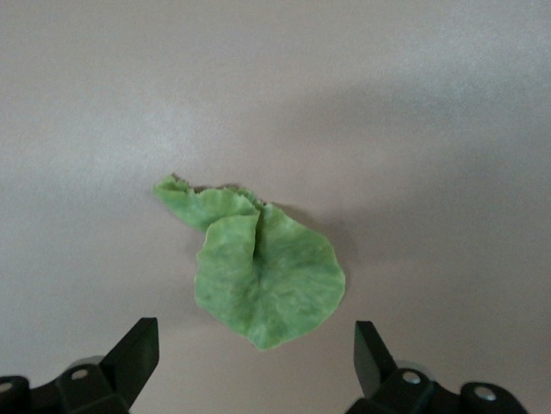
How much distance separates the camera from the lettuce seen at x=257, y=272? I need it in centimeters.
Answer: 23.4
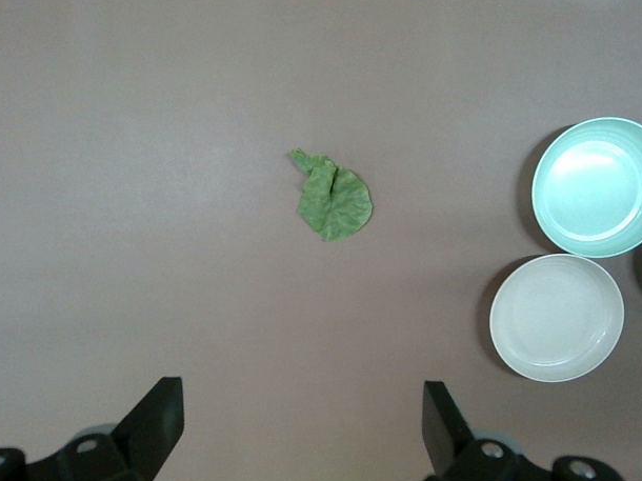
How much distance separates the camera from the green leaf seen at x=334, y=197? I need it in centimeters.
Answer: 60.1
